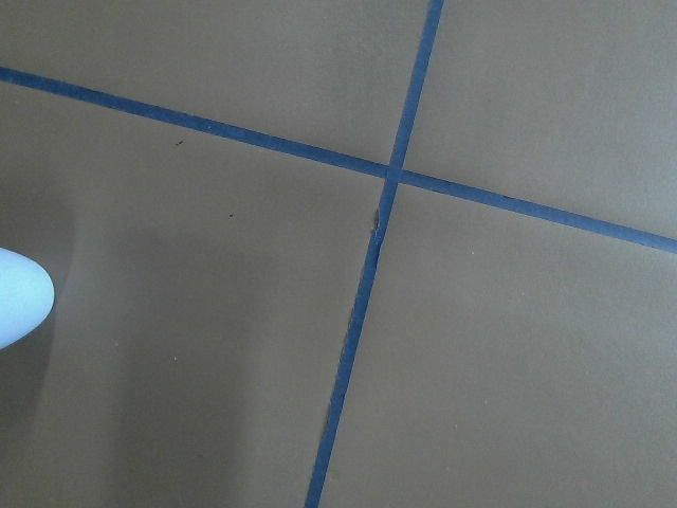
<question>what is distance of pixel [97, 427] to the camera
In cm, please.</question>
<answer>Depth: 35.4 cm.</answer>
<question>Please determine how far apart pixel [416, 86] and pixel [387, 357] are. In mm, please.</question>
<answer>approx 206 mm</answer>
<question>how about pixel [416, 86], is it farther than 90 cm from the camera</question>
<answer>no</answer>
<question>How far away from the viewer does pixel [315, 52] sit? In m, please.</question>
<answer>I'd say 0.368 m.</answer>
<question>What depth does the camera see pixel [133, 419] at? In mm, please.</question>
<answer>It's about 356 mm away.</answer>
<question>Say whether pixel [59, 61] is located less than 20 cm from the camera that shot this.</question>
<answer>no</answer>
